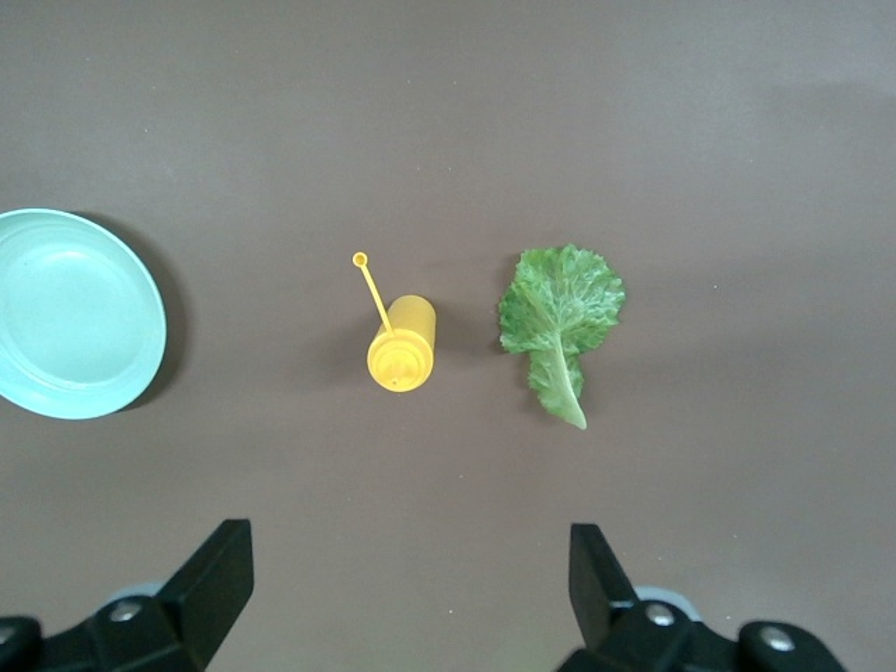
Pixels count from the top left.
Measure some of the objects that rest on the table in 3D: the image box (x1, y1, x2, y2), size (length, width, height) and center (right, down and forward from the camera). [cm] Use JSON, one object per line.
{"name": "yellow bubble wand bottle", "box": [353, 252, 435, 392], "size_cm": [9.5, 4.7, 15.5], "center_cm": [-4.2, -2.5, 44.4]}
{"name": "green lettuce leaf", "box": [498, 245, 624, 430], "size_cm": [15.1, 10.6, 3.9], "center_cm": [10.0, -0.7, 50.9]}

